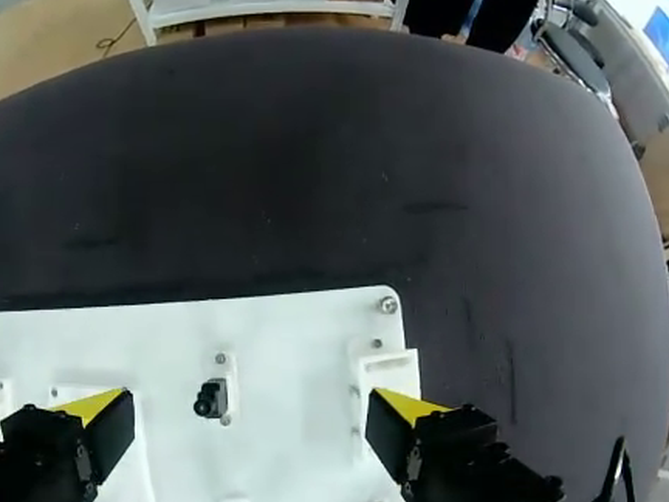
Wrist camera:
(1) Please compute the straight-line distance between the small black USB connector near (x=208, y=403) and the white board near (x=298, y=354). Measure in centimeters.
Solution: roughly 5.8 centimeters
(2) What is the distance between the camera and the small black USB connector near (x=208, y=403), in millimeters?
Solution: roughly 103 millimeters
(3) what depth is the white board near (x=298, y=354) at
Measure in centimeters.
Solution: roughly 15.4 centimeters
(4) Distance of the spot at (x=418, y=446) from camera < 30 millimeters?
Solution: no
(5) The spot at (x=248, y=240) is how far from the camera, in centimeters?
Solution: roughly 17.4 centimeters
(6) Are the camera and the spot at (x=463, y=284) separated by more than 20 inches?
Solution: no
